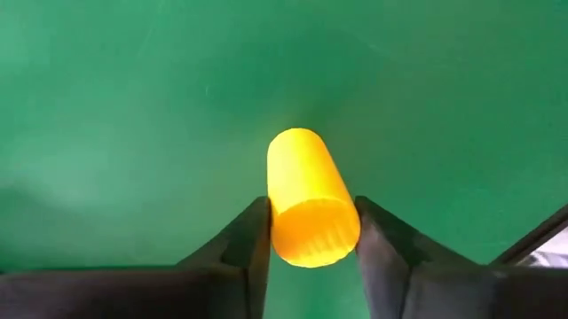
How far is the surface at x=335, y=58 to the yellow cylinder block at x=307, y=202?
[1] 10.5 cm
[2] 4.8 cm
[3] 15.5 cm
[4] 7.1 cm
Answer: 4
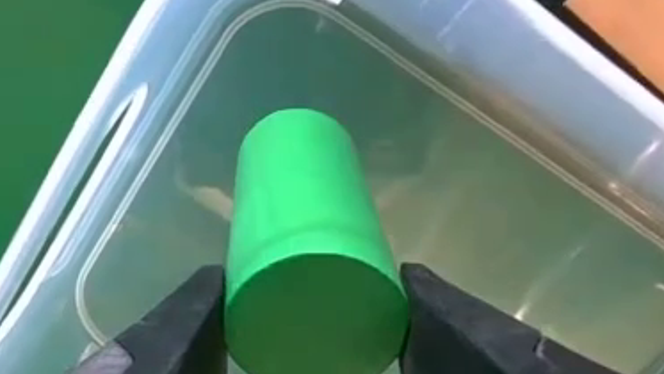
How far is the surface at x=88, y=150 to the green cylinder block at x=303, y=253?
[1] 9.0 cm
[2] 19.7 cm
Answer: 1
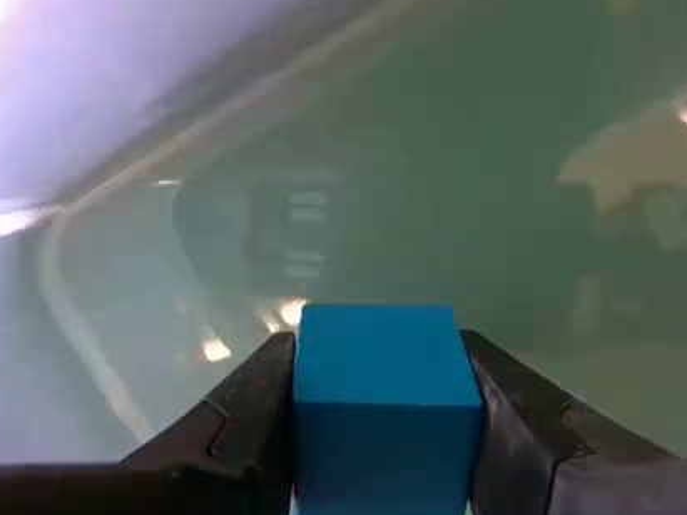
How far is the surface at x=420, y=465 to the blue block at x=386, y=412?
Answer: 1.2 cm
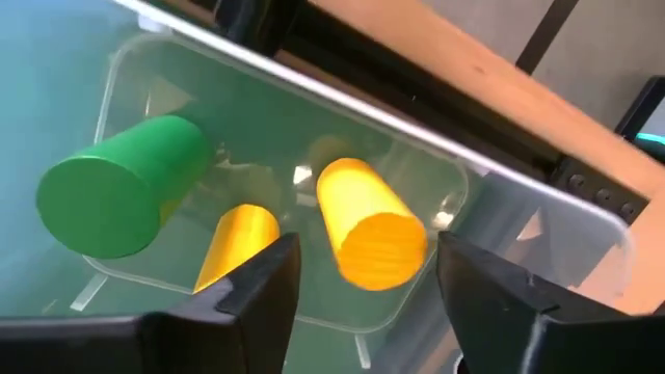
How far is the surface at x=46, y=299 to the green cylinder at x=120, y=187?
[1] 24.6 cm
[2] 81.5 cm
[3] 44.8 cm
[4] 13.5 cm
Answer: 4
